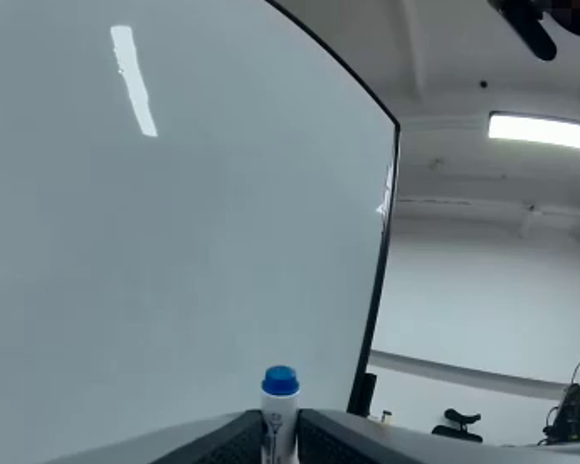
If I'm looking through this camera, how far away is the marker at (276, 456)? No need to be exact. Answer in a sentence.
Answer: The estimated depth of the marker at (276, 456) from the camera is 3 inches.
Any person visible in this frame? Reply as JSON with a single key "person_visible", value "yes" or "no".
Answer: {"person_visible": "no"}
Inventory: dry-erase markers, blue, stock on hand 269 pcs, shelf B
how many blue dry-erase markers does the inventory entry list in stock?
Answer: 269 pcs
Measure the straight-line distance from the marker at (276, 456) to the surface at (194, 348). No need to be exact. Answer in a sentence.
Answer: The distance from the marker at (276, 456) to the surface at (194, 348) is 6 inches.
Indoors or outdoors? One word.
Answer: Indoors
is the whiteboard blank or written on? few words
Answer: blank, no writing visible
